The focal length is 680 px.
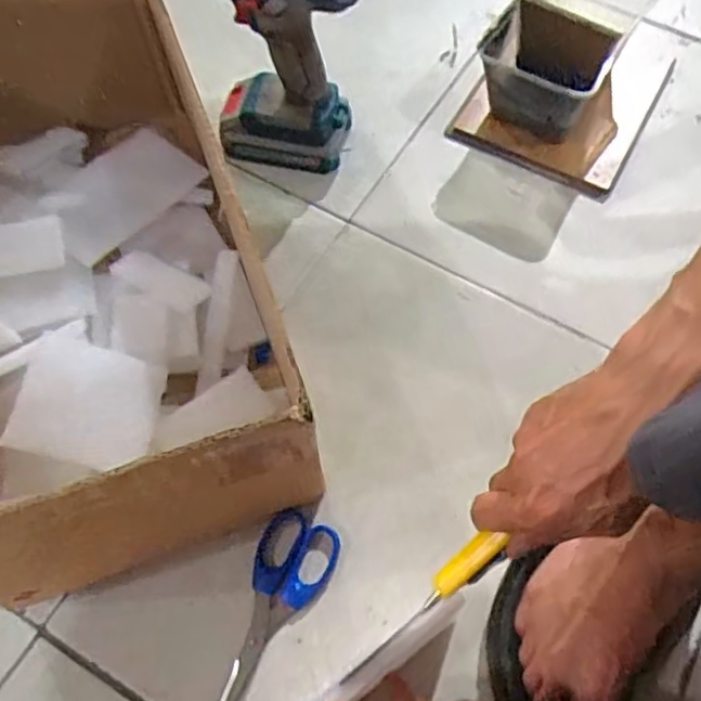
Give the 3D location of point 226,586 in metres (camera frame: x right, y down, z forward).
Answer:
(-0.085, 0.165, 0.485)

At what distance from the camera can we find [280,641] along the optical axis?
467 mm

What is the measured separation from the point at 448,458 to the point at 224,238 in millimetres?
272

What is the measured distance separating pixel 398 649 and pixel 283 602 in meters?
0.111

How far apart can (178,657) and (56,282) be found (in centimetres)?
28.9

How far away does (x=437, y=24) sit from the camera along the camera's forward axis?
76.1 centimetres

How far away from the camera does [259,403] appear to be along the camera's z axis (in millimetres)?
511

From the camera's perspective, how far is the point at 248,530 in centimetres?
49.8

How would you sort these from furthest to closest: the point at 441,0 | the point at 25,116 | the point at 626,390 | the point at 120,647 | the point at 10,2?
the point at 441,0, the point at 25,116, the point at 10,2, the point at 120,647, the point at 626,390

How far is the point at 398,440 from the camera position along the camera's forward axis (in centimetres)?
52.8

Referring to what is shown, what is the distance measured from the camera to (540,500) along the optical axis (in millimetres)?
335

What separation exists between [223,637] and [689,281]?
1.221 feet

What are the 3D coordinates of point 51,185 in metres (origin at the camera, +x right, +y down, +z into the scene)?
(-0.242, -0.134, 0.576)

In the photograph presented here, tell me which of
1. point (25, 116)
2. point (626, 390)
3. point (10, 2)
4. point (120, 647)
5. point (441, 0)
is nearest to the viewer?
point (626, 390)

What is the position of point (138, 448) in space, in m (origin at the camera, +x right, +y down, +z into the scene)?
(-0.142, 0.066, 0.474)

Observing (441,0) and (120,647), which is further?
(441,0)

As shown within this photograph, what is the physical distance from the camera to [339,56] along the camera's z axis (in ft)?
2.343

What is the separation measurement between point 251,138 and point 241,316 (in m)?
0.186

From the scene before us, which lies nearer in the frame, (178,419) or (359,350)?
(178,419)

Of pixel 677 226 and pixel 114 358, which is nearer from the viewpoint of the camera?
pixel 114 358

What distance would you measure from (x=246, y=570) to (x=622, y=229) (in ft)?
1.402

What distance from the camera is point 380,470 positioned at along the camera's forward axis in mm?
518

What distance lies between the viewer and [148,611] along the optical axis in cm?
48.5
